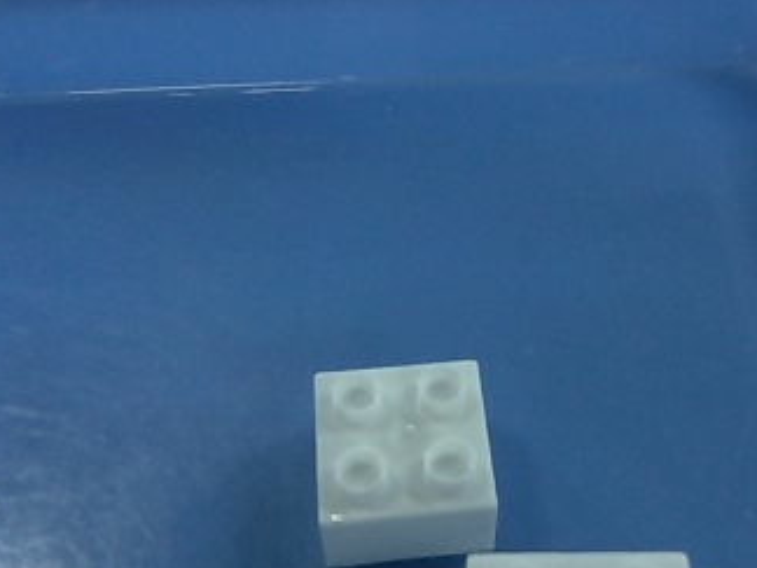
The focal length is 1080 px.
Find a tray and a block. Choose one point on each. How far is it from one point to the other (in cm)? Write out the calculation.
Tray: pixel (87, 197), depth ≈ 25.8 cm
Block: pixel (405, 470), depth ≈ 19.5 cm
Gap in the image plane ≈ 9.8 cm
Depth gap = 25.8 − 19.5 = 6.3 cm
Straight-line distance = √(gap in the image plane² + depth gap²) = √(9.8² + 6.3²) = 11.7 cm
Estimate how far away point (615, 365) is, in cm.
23.5
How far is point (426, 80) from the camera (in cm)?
28.8
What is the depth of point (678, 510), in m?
0.215
